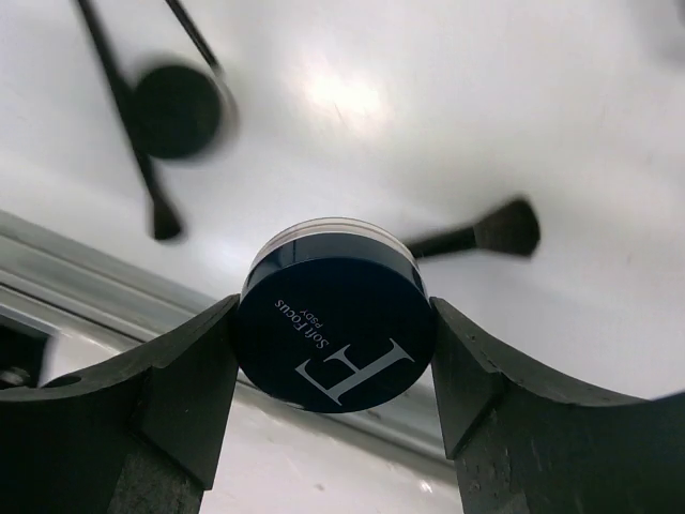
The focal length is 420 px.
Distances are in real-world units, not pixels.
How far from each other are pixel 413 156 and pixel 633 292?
0.542 ft

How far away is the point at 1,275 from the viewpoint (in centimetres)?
33.5

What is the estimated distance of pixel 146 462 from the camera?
0.256ft

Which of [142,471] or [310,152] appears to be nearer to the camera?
[142,471]

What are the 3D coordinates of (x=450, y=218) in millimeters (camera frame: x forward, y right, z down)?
(268, 62, -22)

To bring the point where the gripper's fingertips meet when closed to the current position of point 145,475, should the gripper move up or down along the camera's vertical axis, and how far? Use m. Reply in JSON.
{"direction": "down", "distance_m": 0.023}

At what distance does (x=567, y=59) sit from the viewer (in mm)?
239

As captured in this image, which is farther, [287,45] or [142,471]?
[287,45]

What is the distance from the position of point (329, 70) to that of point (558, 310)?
0.212 meters

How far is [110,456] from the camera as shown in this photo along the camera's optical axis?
6.7cm

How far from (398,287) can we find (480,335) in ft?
0.085

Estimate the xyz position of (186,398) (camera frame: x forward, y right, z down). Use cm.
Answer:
(9.7, -3.8, 3.4)

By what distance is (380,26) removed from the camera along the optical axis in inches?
9.70

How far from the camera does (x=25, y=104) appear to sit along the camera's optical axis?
0.929ft

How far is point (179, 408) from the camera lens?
0.304 ft

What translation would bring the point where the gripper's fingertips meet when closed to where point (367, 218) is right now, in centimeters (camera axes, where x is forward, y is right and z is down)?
(12.5, 1.6, -4.2)

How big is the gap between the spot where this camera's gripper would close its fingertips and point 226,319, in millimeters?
39

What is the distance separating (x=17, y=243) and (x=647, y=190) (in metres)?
0.451

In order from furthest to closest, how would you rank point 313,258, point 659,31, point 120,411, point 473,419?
point 659,31 → point 313,258 → point 473,419 → point 120,411

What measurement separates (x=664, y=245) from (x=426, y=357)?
0.702 ft

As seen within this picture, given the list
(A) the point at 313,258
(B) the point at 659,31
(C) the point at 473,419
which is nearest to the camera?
(C) the point at 473,419

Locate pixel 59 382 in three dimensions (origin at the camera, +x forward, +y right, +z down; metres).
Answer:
(0.076, -0.054, 0.024)

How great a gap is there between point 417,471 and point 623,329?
0.177 m

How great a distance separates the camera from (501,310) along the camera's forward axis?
0.913 feet

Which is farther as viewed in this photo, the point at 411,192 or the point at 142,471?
the point at 411,192

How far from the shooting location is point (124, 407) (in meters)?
0.071

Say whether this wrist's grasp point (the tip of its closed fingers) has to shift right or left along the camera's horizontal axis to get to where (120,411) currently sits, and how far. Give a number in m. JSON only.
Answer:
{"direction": "left", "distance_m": 0.033}
